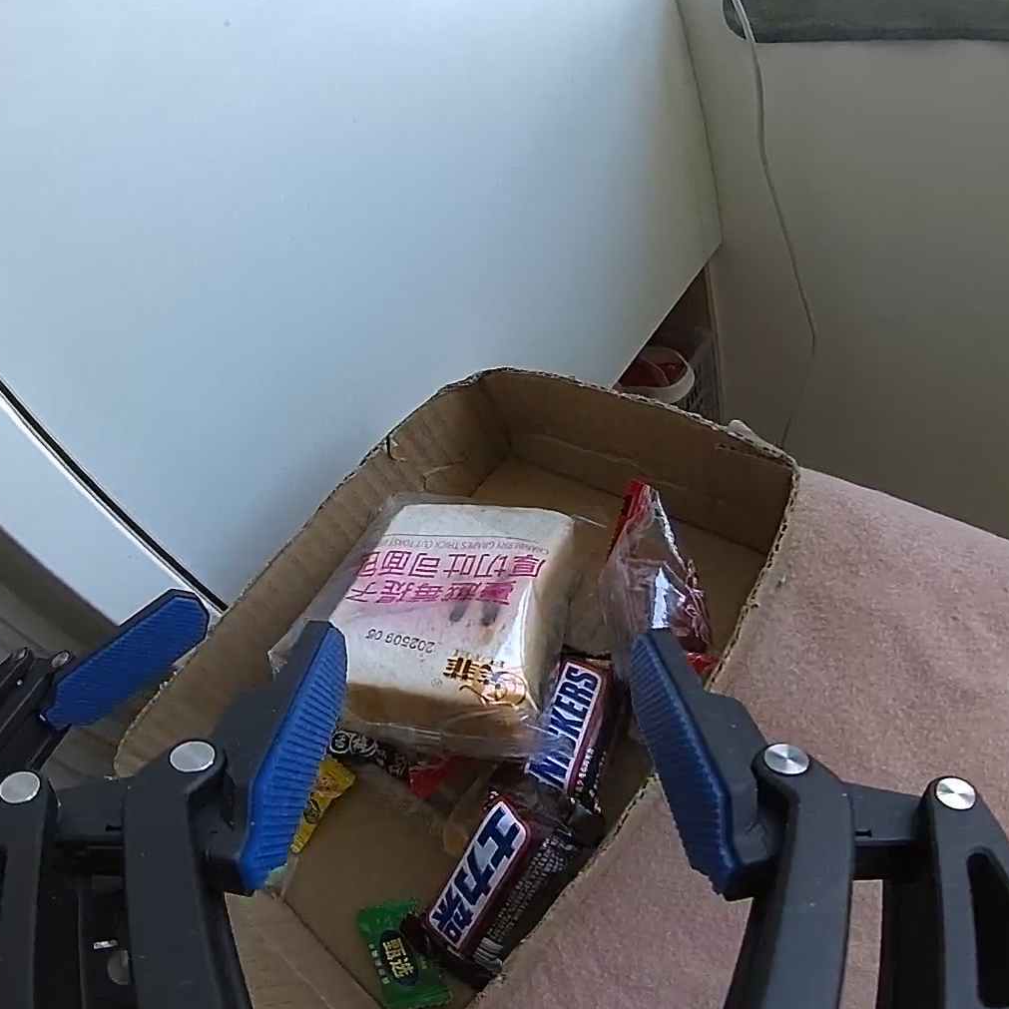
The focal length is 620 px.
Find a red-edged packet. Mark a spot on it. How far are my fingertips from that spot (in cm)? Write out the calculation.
Where the fingertips would meet: at (487, 650), depth ≈ 12.9 cm
Red-edged packet: at (648, 588), depth ≈ 19.8 cm
Forward = object depth − fingertip depth = 19.8 − 12.9 = 6.9 cm
Right of the fingertips ≈ 5.4 cm
Down from the fingertips ≈ -0.1 cm
Total distance = √(forward² + right² + down²) = √(6.9² + 5.4² + (-0.1)²) = 8.8 cm
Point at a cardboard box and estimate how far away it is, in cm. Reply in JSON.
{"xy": [504, 434], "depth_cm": 31.3}
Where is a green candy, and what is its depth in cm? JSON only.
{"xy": [409, 984], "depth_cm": 16.1}
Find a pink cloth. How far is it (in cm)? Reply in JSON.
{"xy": [908, 646], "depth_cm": 19.0}
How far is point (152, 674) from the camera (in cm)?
15.3
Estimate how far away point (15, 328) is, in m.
0.184
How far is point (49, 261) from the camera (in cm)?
18.7
